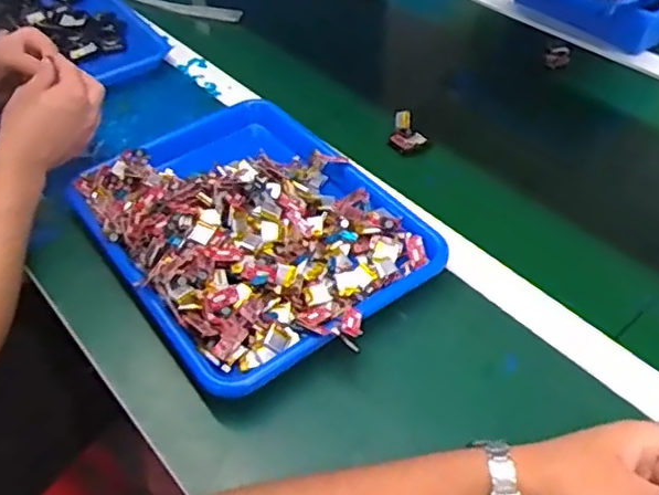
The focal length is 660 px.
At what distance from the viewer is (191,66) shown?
86.2 cm

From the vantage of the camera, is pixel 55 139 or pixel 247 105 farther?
pixel 247 105

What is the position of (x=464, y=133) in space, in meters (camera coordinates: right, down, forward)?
(0.242, -0.205, 1.193)

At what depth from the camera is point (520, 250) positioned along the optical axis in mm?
789

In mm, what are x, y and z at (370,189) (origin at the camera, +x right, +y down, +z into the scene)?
(40, -56, 645)

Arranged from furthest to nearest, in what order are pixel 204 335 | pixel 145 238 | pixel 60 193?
pixel 60 193 > pixel 145 238 > pixel 204 335

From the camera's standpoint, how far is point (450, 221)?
2.498 feet

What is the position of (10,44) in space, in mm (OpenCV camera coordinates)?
(-341, -217, 710)

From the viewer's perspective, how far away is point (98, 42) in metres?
0.890

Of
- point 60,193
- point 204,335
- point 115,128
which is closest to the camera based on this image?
point 204,335

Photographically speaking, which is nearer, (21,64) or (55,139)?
(55,139)

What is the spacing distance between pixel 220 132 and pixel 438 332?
0.338 meters

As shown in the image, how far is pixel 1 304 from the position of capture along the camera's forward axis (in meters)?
0.586

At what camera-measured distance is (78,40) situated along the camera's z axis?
897 millimetres

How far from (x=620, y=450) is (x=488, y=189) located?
1.313ft

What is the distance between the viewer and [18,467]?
735mm

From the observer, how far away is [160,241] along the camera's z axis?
1.920 feet

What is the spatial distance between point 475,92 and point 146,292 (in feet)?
2.632

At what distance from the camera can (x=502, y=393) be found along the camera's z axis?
56.8 centimetres

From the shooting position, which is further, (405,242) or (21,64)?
(21,64)

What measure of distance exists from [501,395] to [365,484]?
203 millimetres

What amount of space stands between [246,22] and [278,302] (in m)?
1.488

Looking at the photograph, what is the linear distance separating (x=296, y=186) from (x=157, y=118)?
0.867 ft
